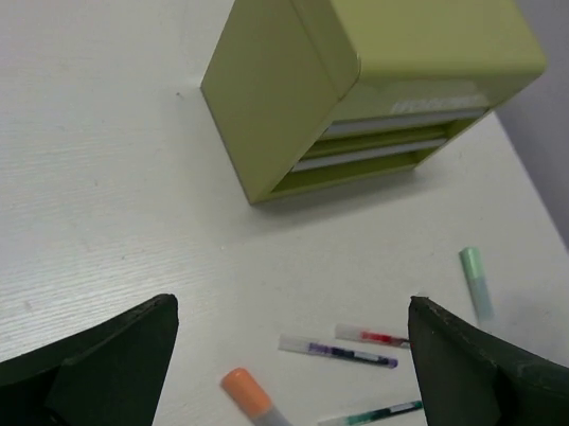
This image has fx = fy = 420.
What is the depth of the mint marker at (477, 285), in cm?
56.2
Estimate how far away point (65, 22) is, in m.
0.405
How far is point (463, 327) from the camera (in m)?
0.109
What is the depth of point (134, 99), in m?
0.415
